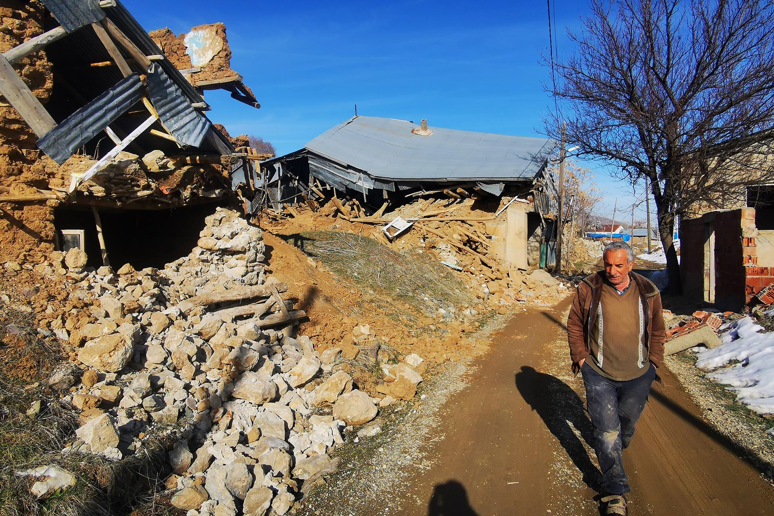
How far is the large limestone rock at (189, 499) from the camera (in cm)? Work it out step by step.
Endpoints: (172, 497), (208, 497)
Actual span: about 28.5 cm
Apparent span = 208 - 172 = 36 px
Focal length: about 440 px
Depth = focal length * actual span / apparent span = 440 * 28.5 / 36 = 348.3 cm
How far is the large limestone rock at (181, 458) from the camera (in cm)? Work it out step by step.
Endpoints: (180, 440), (180, 474)
Actual span: about 29.1 cm
Apparent span = 474 - 440 = 34 px
Depth = focal length * actual span / apparent span = 440 * 29.1 / 34 = 376.6 cm
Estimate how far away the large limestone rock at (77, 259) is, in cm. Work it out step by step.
Endpoints: (76, 248), (76, 272)
Actual span: about 28.2 cm
Apparent span = 272 - 248 = 24 px
Depth = focal length * actual span / apparent span = 440 * 28.2 / 24 = 517.0 cm
